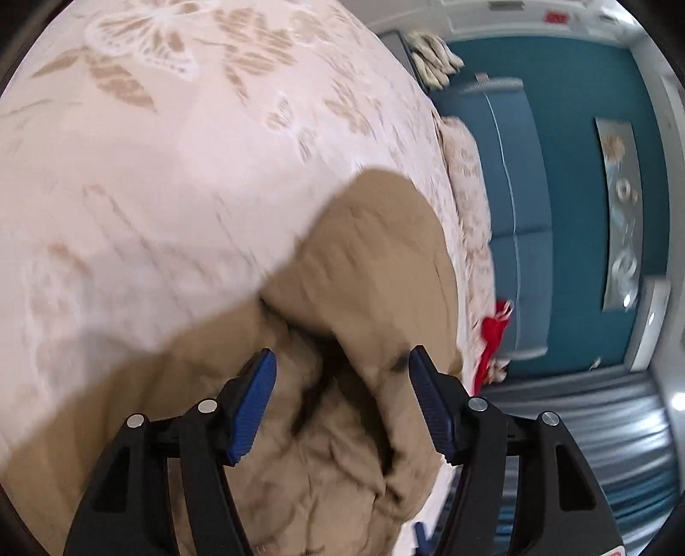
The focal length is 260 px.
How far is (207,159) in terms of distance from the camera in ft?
0.396

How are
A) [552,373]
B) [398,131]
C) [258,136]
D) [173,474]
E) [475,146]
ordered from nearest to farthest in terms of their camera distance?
1. [173,474]
2. [258,136]
3. [398,131]
4. [475,146]
5. [552,373]

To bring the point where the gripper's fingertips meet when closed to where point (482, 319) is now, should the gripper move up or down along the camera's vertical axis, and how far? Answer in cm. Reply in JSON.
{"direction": "down", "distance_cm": 14.9}

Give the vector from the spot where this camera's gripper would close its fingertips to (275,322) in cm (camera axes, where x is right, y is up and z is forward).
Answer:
(-4.0, 1.4, 2.1)

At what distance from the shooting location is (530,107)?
40.58 inches

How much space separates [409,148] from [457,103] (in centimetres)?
110.8

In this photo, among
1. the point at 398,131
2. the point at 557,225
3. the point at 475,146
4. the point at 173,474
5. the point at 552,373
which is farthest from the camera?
the point at 552,373

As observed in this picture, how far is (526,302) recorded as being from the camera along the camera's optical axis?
1.512m

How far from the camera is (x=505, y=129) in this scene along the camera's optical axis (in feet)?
3.726

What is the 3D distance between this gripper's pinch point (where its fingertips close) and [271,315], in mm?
51

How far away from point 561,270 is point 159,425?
2040 mm

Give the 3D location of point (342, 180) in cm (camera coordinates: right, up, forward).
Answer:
(-0.2, 10.7, 25.2)

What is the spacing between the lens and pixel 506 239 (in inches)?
55.53

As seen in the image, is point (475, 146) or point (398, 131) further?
point (475, 146)

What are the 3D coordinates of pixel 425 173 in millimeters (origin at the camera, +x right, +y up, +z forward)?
(208, 293, 622)

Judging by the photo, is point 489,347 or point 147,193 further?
point 489,347

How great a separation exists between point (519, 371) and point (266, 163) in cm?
244.4

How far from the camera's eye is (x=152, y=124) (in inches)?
3.43

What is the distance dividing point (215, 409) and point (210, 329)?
5.9 centimetres

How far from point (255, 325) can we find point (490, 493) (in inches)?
5.23

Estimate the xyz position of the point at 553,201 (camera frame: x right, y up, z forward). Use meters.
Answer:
(1.318, 0.538, 1.232)

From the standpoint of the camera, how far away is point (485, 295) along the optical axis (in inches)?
50.63

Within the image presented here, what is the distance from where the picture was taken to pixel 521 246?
4.580 ft

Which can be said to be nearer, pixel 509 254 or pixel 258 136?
pixel 258 136

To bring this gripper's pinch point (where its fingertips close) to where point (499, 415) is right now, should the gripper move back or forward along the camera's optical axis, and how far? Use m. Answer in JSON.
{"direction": "back", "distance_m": 0.066}

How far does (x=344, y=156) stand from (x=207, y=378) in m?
0.244

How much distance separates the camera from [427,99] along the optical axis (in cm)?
99.0
